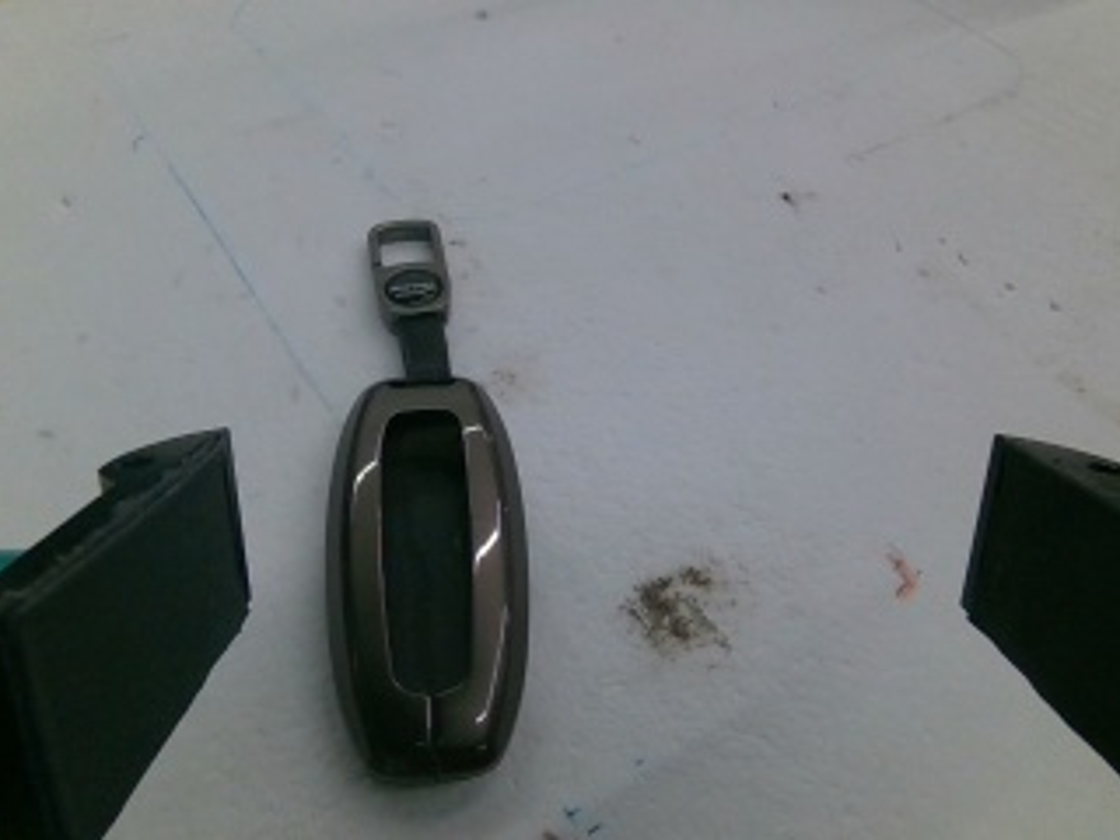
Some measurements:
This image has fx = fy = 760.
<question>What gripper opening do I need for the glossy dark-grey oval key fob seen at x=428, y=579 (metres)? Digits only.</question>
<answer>0.038</answer>
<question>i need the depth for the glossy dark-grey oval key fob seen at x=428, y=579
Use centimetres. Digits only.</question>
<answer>15.3</answer>
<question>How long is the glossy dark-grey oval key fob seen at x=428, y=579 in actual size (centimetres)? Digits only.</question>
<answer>8.5</answer>
